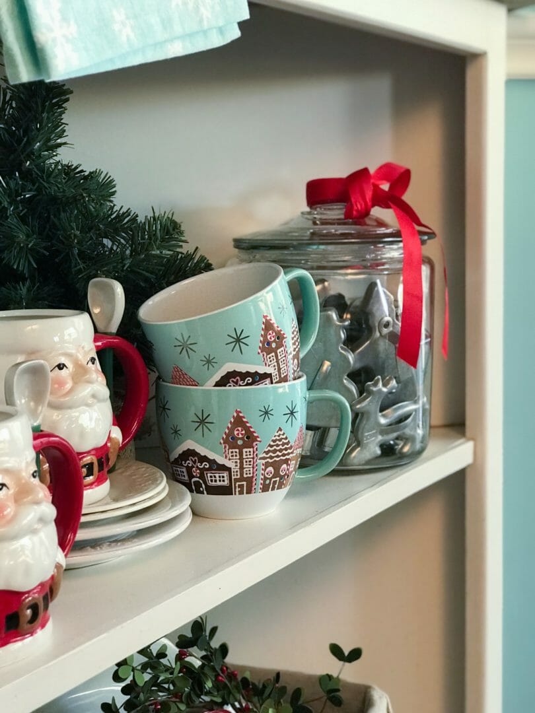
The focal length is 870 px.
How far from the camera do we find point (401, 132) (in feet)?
3.16

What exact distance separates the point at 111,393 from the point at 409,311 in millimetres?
250

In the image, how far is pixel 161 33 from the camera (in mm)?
478

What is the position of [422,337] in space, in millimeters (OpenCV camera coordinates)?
(138, -17, 778)

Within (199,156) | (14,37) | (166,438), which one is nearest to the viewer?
(14,37)

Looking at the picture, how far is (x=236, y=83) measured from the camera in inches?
34.4

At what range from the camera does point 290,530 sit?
59 cm

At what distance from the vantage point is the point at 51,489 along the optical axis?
46cm

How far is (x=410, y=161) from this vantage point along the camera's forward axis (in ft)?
3.15

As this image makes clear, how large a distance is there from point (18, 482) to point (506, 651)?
0.82m

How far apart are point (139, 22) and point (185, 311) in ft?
0.78

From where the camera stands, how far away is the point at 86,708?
0.63 metres

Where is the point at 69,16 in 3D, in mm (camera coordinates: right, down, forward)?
(-94, -161, 414)

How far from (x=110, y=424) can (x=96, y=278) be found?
0.10 metres

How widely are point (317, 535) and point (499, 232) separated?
1.36 feet

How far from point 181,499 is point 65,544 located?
0.12 metres

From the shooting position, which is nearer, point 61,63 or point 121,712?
point 61,63

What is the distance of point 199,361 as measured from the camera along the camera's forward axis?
23.0 inches

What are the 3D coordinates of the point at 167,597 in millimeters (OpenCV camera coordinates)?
(-55, 133, 481)

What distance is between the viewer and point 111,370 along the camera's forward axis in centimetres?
60

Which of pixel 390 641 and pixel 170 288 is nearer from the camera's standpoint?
pixel 170 288

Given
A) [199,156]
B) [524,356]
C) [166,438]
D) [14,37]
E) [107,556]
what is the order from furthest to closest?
[524,356], [199,156], [166,438], [107,556], [14,37]

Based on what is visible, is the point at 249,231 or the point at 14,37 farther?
the point at 249,231
